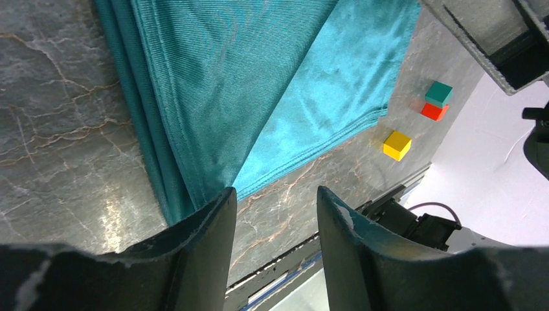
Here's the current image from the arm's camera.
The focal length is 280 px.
Camera view: the yellow cube located at (397,145) left or right of the gripper? Answer in a sentence.
To line up with the yellow cube located at (397,145), the gripper must shift right.

What's the straight-line gap from fingertip to the teal cube located at (441,91)? Answer in a sentence.
The gap between the jaw tips and the teal cube located at (441,91) is about 346 mm.

How far is the cloth located at (250,91) from my fingertips? Answer in a sentence.
Measured from the fingertips, the cloth located at (250,91) is 55 mm away.

Along the gripper's forward direction, how far do the fingertips have left to the yellow cube located at (397,145)? Answer in a sentence.
The yellow cube located at (397,145) lies ahead of the gripper tips, along the gripper axis, by 163 mm.

